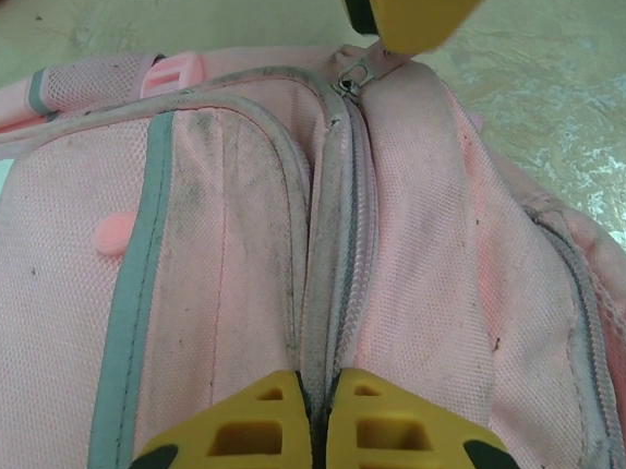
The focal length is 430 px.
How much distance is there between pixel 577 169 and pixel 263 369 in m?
0.185

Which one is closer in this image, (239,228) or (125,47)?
(239,228)

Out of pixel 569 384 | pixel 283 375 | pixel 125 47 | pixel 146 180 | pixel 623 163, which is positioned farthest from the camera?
pixel 125 47

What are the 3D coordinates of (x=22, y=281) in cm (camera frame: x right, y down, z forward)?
(-9.2, 1.5, 13.4)

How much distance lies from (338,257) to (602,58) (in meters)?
0.213

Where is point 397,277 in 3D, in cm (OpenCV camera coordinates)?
(2.0, 1.0, 10.3)

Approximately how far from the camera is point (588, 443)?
0.106 meters

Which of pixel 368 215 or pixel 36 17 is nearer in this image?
pixel 368 215

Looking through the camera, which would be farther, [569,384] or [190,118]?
[190,118]

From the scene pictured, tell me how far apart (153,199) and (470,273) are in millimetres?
93

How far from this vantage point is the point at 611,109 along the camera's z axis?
8.30 inches

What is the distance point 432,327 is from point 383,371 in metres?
0.016

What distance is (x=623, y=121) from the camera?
207 millimetres

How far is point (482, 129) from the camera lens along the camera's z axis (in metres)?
0.227

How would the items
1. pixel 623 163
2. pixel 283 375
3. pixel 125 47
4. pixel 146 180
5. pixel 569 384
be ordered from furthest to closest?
pixel 125 47 > pixel 623 163 > pixel 146 180 > pixel 569 384 > pixel 283 375

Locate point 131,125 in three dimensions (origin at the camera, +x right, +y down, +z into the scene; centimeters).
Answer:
(-6.1, -3.6, 14.3)

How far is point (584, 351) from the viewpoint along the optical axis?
11.3cm

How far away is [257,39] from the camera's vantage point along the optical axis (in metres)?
0.299

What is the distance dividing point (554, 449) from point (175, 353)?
101mm

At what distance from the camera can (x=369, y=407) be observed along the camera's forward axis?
7.3 cm

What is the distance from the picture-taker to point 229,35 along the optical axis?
0.310m

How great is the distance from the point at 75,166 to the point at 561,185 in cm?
21.0

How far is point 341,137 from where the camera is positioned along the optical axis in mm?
112
